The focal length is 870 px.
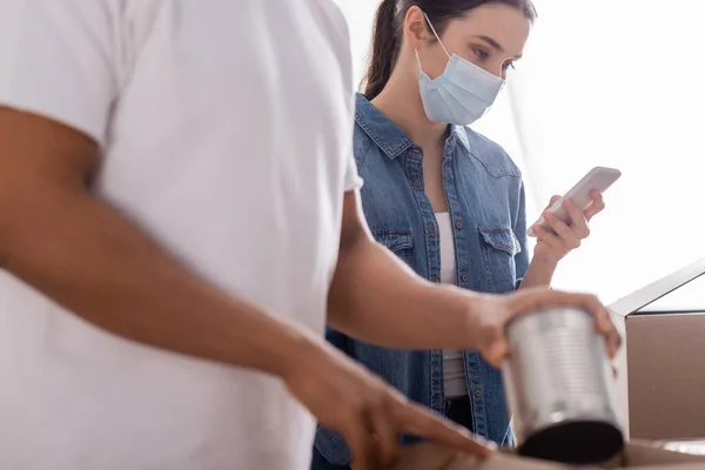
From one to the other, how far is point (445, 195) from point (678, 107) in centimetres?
136

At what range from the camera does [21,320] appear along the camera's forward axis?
69 centimetres

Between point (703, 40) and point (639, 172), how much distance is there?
0.43 meters

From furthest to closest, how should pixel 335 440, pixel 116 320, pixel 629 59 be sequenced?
pixel 629 59, pixel 335 440, pixel 116 320

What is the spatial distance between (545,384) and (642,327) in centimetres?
119

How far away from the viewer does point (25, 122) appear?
0.60 metres

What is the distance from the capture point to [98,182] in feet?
2.24

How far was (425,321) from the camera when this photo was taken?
0.86 m

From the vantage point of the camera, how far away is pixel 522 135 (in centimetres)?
281

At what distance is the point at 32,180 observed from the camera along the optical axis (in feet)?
1.94

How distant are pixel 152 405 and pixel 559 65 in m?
2.30

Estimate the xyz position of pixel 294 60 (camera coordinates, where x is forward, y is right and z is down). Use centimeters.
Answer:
(79, -5, -16)

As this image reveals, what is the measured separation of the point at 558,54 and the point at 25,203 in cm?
237

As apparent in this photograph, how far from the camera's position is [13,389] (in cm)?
68

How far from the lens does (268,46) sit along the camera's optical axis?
0.76m

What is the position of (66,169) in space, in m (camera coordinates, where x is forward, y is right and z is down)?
(0.61, -0.20, -0.05)

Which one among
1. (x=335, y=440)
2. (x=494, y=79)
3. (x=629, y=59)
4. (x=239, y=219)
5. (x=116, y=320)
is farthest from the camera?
(x=629, y=59)

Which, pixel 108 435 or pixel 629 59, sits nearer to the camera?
pixel 108 435

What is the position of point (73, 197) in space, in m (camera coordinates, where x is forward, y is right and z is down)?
(0.60, -0.19, -0.03)

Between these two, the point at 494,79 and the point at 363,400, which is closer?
the point at 363,400

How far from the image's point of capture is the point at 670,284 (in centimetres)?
180

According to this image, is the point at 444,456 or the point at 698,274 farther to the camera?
the point at 698,274

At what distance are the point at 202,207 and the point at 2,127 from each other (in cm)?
17
